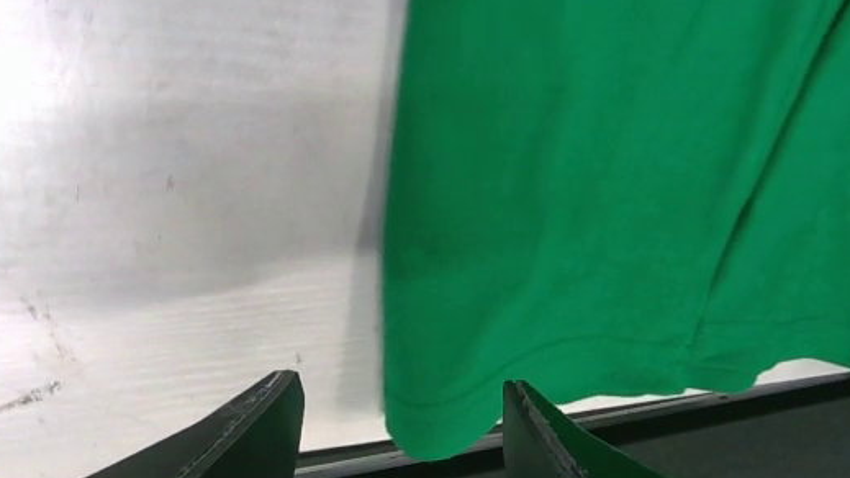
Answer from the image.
<question>How far should I advance the hand so its fingertips are level with the green cloth at (670, 149)? Measure in m. Roughly is fine.</question>
<answer>Something like 0.07 m.</answer>
<question>Please report the left/right offset of the green cloth at (670, 149) from the gripper. Measure in m. Roughly is fine.</question>
<answer>Looks like 0.08 m right.</answer>
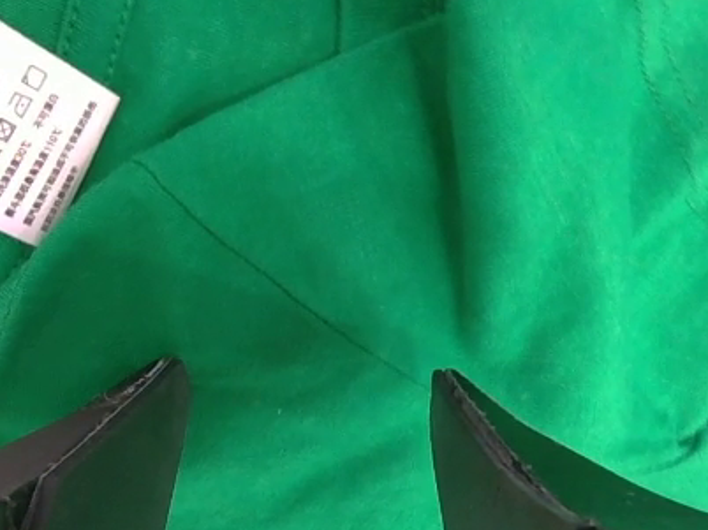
<question>How far should I advance the hand so its fingertips are level with the green cloth at (548, 134)? Measure in m. Roughly is fine.</question>
<answer>Something like 0.04 m.</answer>
<question>Please report the left/right offset of the green cloth at (548, 134) from the gripper. Measure in m. Roughly is fine.</question>
<answer>Looks like 0.05 m right.</answer>
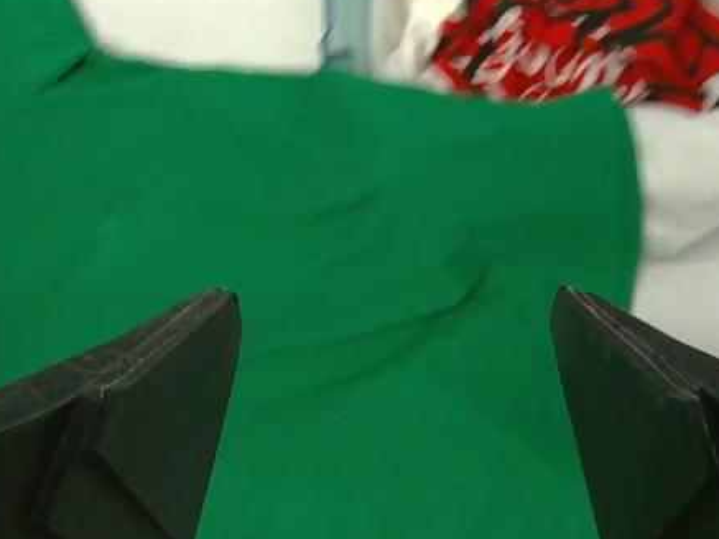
<question>How far should I advance the hand so its fingertips are level with the green cloth at (68, 188)? Measure in m. Roughly is fine.</question>
<answer>Something like 0.23 m.</answer>
<question>Please report the left/right offset of the green cloth at (68, 188) from the gripper. Measure in m. Roughly is fine.</question>
<answer>Looks like 0.24 m left.</answer>
